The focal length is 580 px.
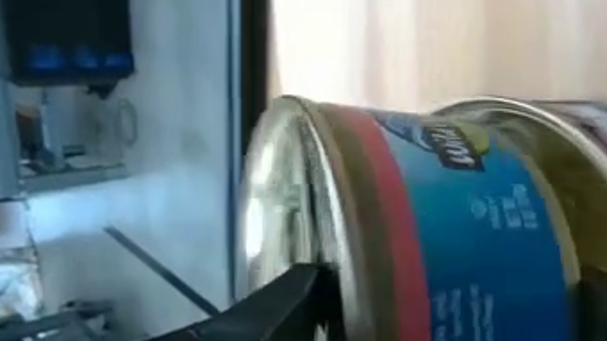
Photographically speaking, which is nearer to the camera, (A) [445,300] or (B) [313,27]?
(A) [445,300]

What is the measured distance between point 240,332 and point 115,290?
350.6cm

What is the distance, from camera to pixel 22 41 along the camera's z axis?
2.40 m

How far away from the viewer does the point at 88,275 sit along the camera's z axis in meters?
3.71

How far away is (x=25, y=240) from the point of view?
4.52 m

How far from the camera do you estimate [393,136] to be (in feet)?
0.33

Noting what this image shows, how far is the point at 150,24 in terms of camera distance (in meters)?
2.45

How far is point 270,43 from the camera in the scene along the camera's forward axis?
341 millimetres

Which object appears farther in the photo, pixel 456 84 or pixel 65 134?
pixel 65 134

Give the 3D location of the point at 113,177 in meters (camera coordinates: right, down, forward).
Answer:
(-0.912, 0.040, 3.006)

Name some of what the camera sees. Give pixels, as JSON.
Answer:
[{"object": "red band", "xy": [400, 281]}]

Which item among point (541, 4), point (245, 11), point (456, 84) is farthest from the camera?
point (245, 11)

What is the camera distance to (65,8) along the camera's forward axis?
96.55 inches

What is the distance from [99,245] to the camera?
3432 mm

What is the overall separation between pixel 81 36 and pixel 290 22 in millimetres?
2452

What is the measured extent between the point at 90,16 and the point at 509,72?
8.428 ft

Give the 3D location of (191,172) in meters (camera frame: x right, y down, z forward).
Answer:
(-0.428, 0.010, 2.384)
